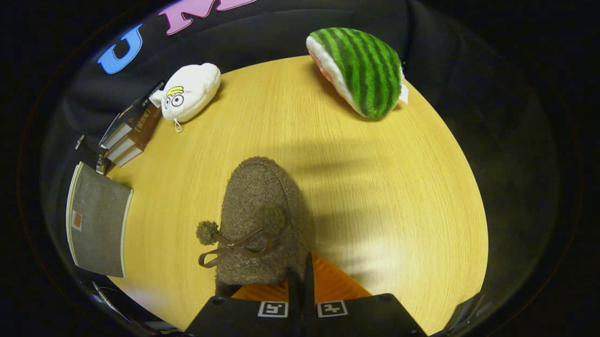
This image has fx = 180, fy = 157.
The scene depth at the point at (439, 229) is 14.4 cm.
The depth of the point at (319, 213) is 19.0 cm.
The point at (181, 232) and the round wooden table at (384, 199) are 29.2 cm apart.
